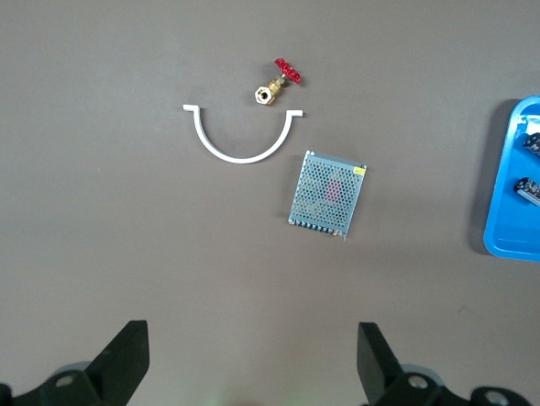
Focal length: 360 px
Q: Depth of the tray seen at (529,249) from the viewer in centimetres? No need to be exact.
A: 60 centimeters.
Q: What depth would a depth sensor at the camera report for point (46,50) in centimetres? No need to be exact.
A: 61 centimeters.
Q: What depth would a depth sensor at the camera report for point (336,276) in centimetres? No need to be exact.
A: 64 centimeters.
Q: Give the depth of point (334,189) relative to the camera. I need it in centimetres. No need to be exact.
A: 58 centimeters.
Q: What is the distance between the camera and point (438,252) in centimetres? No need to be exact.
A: 62 centimeters.
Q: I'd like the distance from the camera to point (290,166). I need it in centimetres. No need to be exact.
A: 62 centimeters.
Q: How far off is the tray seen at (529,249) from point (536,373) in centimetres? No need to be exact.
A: 25 centimeters.
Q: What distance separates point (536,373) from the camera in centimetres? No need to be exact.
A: 65 centimeters.
